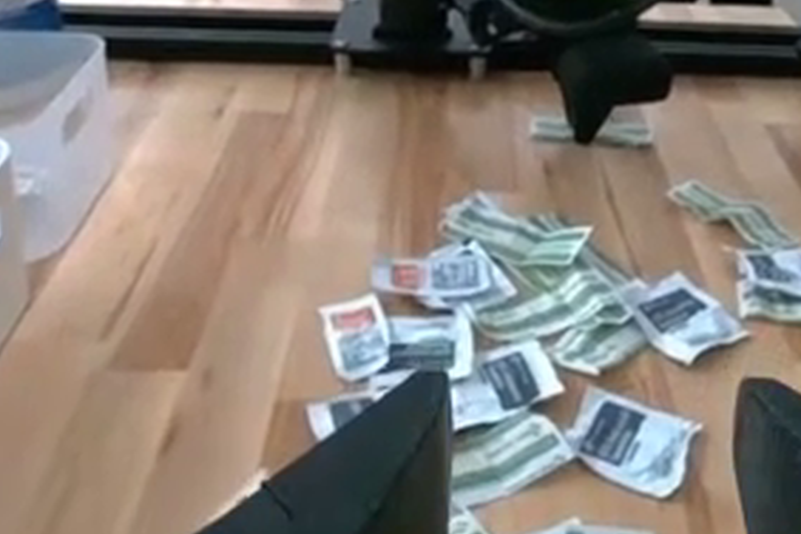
Input: What's the minimum gripper opening that fits around the small packet at x=629, y=438?
Output: around 0.050 meters
